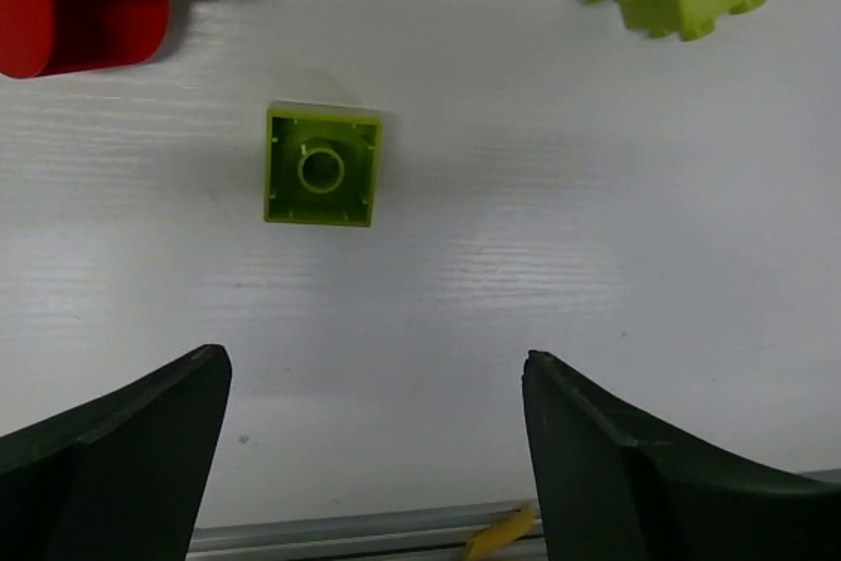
Relative to the gripper, is the small lime-green lego @ x=320, y=165 positioned on the left or the right in this image?
left

left or right: the red lego @ x=50, y=21 position relative to gripper in the image?
left

To place the red lego @ x=50, y=21 at the small lime-green lego @ x=320, y=165, would a person move it down or up in the picture?
down

